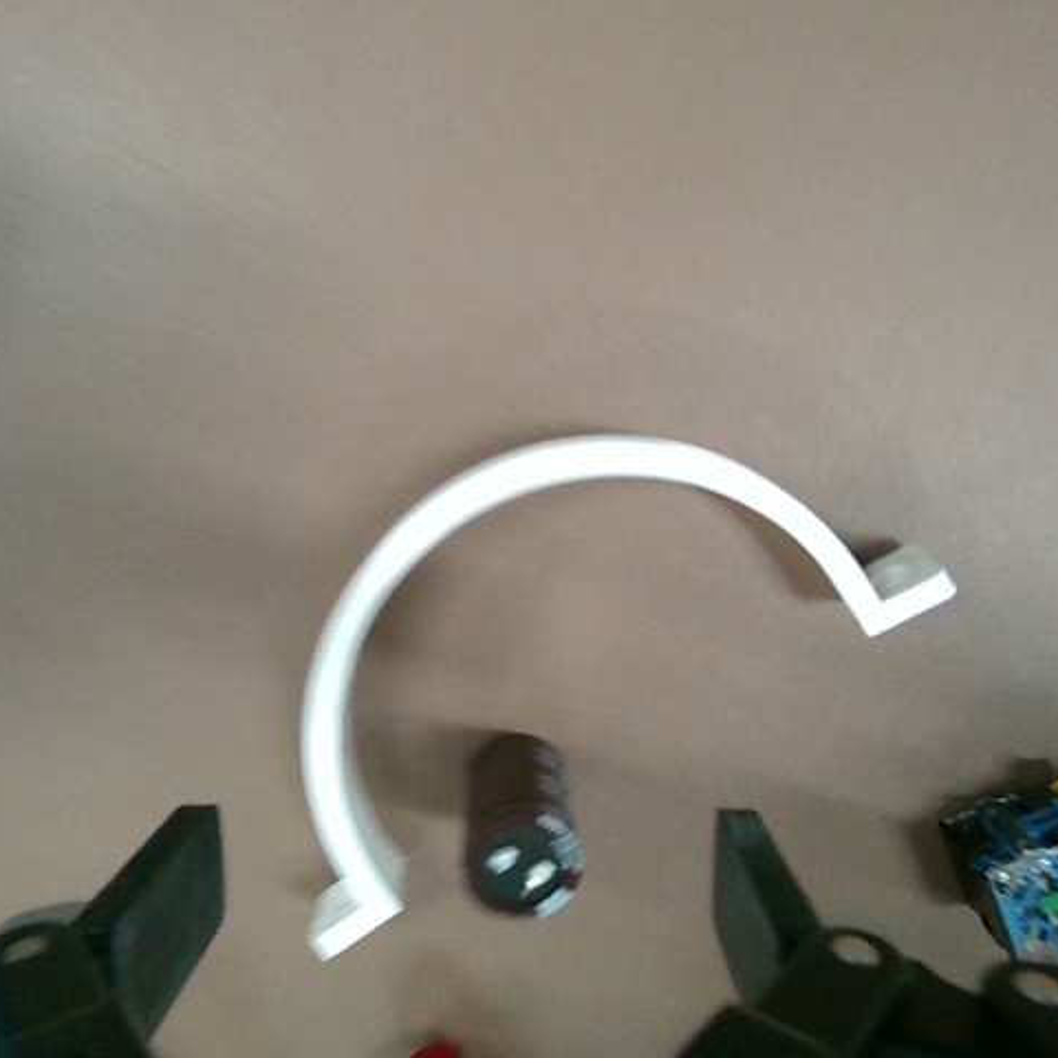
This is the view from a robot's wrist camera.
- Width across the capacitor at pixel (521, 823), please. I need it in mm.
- My estimate is 27 mm.
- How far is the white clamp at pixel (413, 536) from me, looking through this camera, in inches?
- Its depth is about 8.2 in.
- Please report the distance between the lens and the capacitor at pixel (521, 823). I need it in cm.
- Approximately 20.4 cm.
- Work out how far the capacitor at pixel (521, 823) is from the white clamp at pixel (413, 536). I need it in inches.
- 2.9 in or so.
